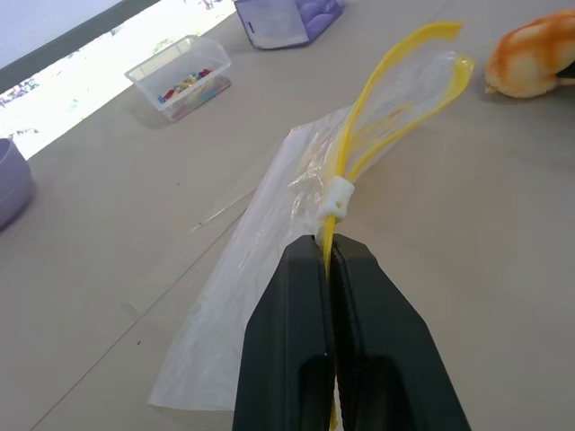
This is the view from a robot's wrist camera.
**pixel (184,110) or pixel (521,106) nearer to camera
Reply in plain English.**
The nearer one is pixel (521,106).

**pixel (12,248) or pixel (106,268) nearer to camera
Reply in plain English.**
The nearer one is pixel (106,268).

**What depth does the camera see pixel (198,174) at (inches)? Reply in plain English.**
It's roughly 11.9 inches from the lens.

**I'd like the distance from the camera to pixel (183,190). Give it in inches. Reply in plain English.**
Maybe 11.6 inches.

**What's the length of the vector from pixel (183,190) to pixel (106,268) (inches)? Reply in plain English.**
The distance is about 3.3 inches.

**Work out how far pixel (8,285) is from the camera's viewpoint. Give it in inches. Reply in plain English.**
Maybe 11.7 inches.

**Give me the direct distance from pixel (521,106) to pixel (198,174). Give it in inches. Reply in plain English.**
Around 9.6 inches, point to point.

